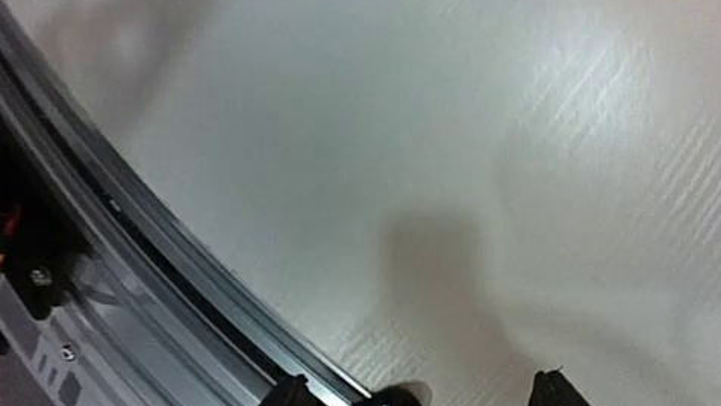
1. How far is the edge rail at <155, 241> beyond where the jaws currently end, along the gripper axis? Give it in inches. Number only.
4.9
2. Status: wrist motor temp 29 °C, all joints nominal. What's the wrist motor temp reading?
The wrist motor is at 29 °C.
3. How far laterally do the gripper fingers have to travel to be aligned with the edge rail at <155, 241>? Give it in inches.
left by 5.0
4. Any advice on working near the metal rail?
Approach slowly and keep the fingertips clear of the rail so they don't knock or scrape against it.
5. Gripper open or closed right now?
Open
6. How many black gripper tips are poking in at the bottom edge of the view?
Two
